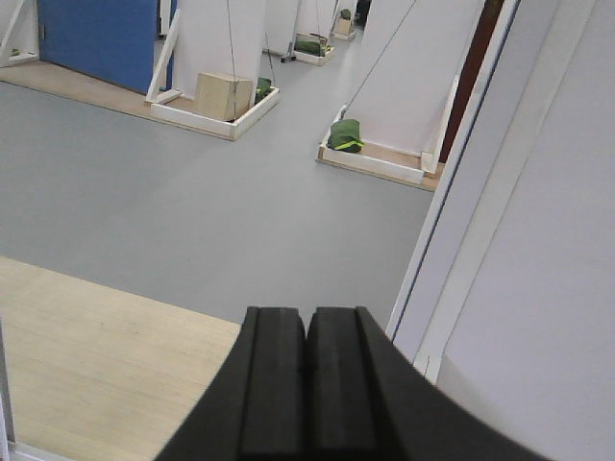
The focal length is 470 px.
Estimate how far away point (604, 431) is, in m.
0.617
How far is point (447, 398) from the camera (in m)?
0.077
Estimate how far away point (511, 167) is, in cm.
48.6
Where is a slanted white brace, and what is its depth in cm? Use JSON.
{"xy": [155, 96], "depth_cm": 314.8}
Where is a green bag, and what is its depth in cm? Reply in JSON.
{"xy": [344, 138], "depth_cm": 285.7}
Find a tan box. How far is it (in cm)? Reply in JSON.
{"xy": [216, 98], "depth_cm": 288.3}
